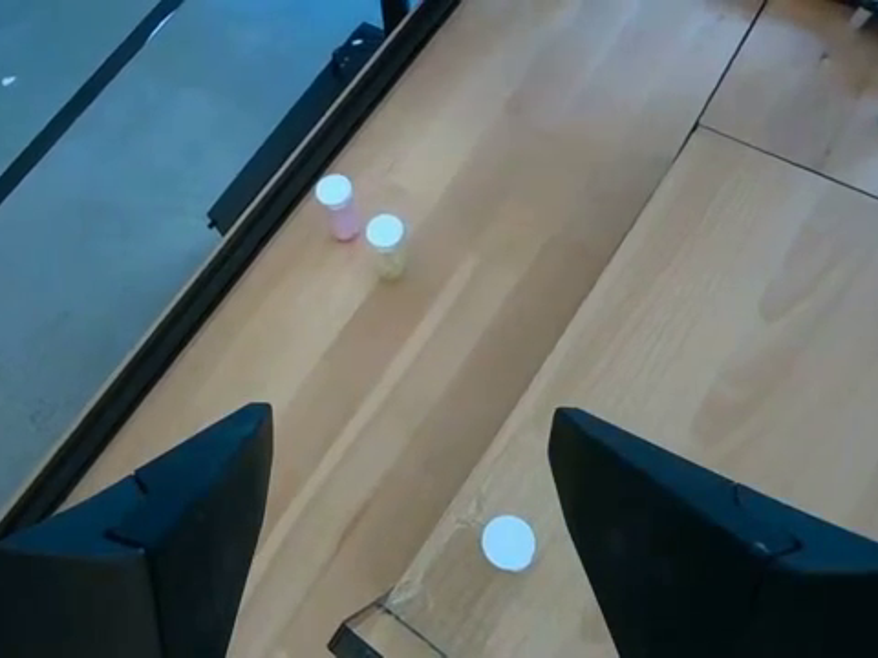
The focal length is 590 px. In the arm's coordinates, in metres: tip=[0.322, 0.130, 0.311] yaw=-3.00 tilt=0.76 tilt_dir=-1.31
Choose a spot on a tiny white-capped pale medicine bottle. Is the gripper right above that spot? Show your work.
Tiny white-capped pale medicine bottle: at (331, 191)
Going straight down, the gripper lands at: (429, 544)
Offset right in the image ≈ -0.061 m
Offset up in the image ≈ 0.246 m
Image right, in the arm's axes = (cos(yaw), sin(yaw)) = (cos(-3.00), sin(-3.00)) = (-0.990, -0.141)
Image up, in the arm's axes = (-sin(yaw), cos(yaw)) = (0.141, -0.990)
Move = offset right * image right + offset up * image up = -0.061 * (-0.990, -0.141) + 0.246 * (0.141, -0.990) = (0.095, -0.235) m
Target = tip + move = (0.322, 0.130) + (0.095, -0.235) = (0.417, -0.105) m
Distance to move = sqrt(0.095^2 + (-0.235)^2) = 0.253 m
Lined up (within 0.02 m)? 0.253 >= 0.02, so no
